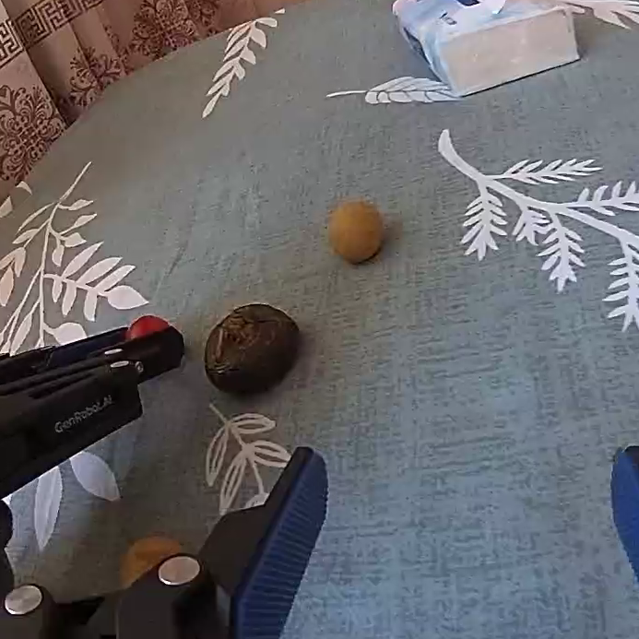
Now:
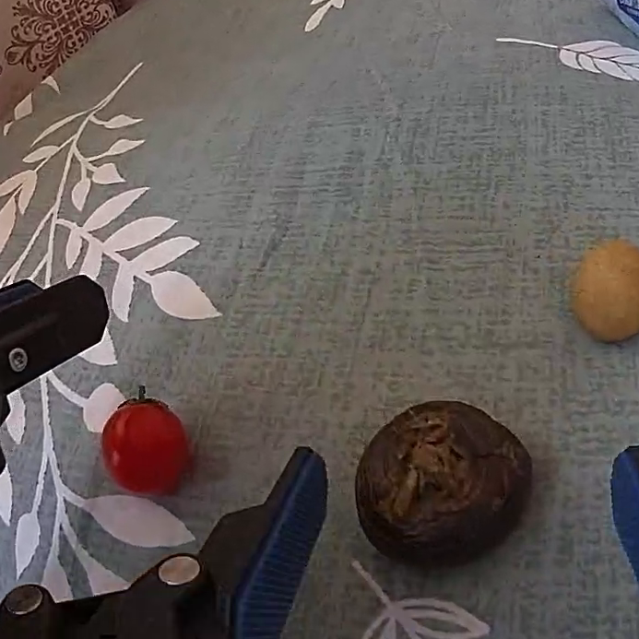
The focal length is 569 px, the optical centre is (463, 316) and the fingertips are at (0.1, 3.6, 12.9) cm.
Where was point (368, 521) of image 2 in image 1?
[206, 368]
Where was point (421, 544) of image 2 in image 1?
[227, 372]
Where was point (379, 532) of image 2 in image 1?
[211, 375]
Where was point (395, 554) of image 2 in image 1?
[220, 384]
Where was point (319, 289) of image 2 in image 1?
[202, 274]
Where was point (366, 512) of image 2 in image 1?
[205, 363]
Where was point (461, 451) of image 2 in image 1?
[249, 320]
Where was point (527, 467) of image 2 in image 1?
[293, 330]
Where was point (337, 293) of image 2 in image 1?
[211, 274]
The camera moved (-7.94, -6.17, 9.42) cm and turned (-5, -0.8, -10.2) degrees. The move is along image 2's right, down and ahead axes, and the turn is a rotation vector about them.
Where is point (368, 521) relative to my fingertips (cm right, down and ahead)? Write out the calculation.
In image 1: (206, 368)
Lens distortion: noticeable, but triangulation still works here
Without the rotation = (206, 368) rotated by (5, 0.8, 10.2) degrees = (215, 273)
Shift in y = 273 − 521 = -248 px
Pixels from centre = 273 − 316 = -43 px
Depth = (focal length × move down − pixels from centre × move ahead) ÷ shift = (569 × (-6.17) − (-43) × 9.42) ÷ (-248) = (-3510.73 − (-405.06)) ÷ (-248) = -3105.67 ÷ (-248) = 12.5 cm
Right of the camera ≈ -2.2 cm
Down from the camera ≈ 4.8 cm
From the fingertips = (right, down, depth) − fingertips = (-2.2, 4.8, 12.5) − (0.1, 3.6, 12.9) = (-2.3, 1.2, -0.4) cm
Between the fingers? maybe
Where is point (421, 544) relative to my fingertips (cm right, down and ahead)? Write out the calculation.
In image 1: (227, 372)
Lens distortion: noticeable, but triangulation still works here
Without the rotation = (227, 372) rotated by (5, 0.8, 10.2) degrees = (235, 281)
Shift in y = 281 − 544 = -263 px
Pixels from centre = 281 − 316 = -35 px
Depth = (focal length × move down − pixels from centre × move ahead) ÷ shift = (569 × (-6.17) − (-35) × 9.42) ÷ (-263) = (-3510.73 − (-329.7)) ÷ (-263) = -3181.03 ÷ (-263) = 12.1 cm
Right of the camera ≈ -0.9 cm
Down from the camera ≈ 5.1 cm
From the fingertips = (right, down, depth) − fingertips = (-0.9, 5.1, 12.1) − (0.1, 3.6, 12.9) = (-1.0, 1.5, -0.8) cm
Between the fingers? maybe
